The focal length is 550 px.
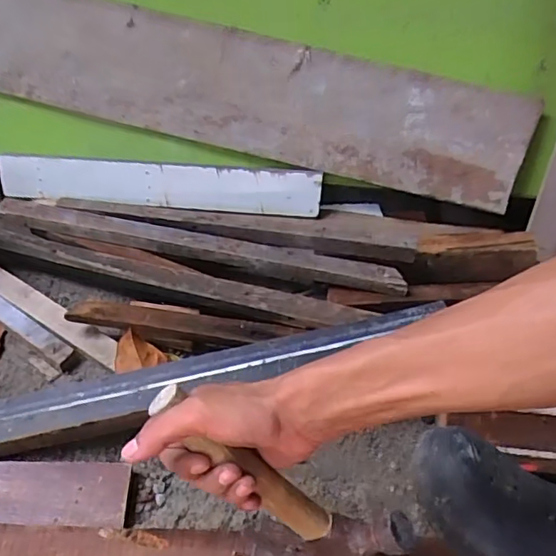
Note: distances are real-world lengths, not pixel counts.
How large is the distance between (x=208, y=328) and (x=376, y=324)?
20.2 cm

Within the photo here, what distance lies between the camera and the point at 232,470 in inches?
14.04

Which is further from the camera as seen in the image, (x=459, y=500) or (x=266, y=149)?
(x=266, y=149)

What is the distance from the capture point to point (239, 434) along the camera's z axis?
13.17 inches

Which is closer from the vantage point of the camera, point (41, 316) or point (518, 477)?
point (518, 477)

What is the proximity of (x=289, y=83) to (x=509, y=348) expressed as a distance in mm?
611

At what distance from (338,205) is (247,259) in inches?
8.62

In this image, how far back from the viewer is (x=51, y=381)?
2.162 ft

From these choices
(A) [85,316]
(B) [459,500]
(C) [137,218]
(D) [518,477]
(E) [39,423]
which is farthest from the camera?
(C) [137,218]

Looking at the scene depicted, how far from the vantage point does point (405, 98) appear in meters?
0.835

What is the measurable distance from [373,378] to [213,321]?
36.8 cm

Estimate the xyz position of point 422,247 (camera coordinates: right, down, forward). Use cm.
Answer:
(19.7, -4.0, 77.6)

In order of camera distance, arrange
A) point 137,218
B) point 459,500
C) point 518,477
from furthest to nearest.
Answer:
point 137,218 > point 518,477 > point 459,500

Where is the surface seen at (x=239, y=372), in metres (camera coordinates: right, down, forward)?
(-0.043, 0.103, 0.588)

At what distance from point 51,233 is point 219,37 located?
365 mm

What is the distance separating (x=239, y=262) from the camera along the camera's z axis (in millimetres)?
765

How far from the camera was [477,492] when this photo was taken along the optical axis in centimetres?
46.3

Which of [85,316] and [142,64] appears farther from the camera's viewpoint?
[142,64]

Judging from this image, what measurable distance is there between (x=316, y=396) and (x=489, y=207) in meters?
0.607

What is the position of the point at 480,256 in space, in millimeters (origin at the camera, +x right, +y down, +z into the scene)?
(272, -26, 769)

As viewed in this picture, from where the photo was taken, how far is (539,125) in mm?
871

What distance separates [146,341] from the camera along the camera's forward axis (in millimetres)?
695

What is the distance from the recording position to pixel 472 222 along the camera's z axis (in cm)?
86.0
